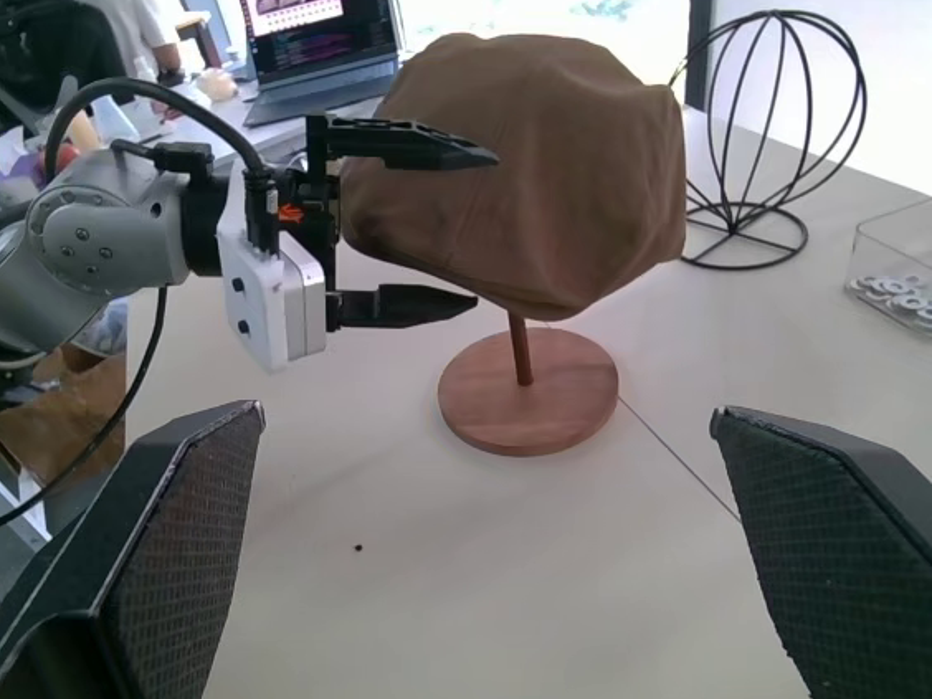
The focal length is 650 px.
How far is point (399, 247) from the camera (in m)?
0.347
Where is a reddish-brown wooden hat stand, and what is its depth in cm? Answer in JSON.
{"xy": [529, 390], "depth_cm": 52.4}
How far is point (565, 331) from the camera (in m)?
0.566
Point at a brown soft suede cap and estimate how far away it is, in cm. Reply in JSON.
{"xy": [544, 232], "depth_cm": 33.9}
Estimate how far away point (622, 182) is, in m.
0.337
